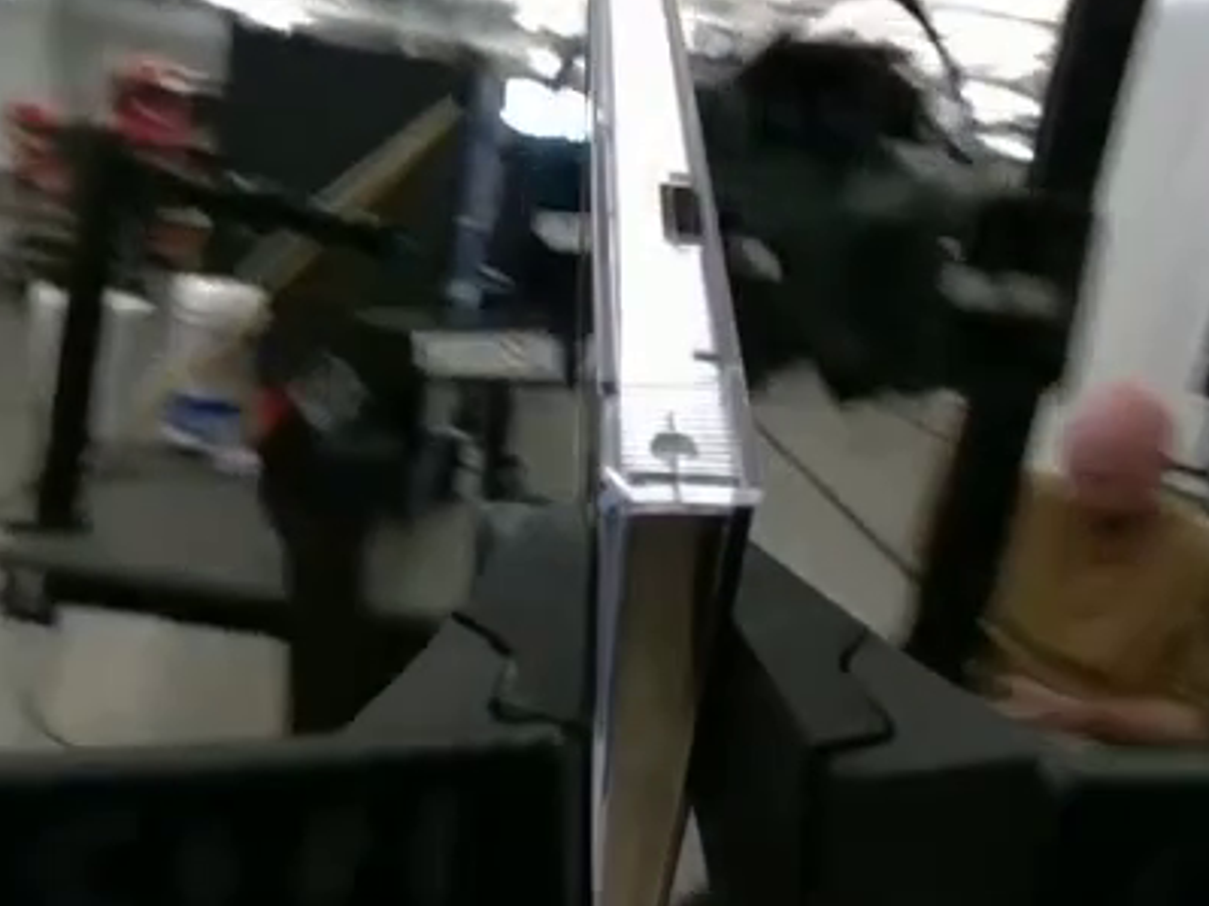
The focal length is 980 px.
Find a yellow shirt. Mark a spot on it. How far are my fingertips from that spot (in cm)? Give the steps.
Where the fingertips would meet: pixel (648, 550), depth ≈ 11.0 cm
Yellow shirt: pixel (1104, 625), depth ≈ 173.7 cm
Ahead = object depth - fingertip depth = 173.7 - 11.0 = 162.7 cm
Right of the fingertips ≈ 96.5 cm
Down from the fingertips ≈ 42.1 cm
Distance = √(ahead² + right² + down²) = √(162.7² + 96.5² + 42.1²) = 193.8 cm
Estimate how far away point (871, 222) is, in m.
0.294
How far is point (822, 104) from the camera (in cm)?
33.1
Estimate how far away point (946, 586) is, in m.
0.566
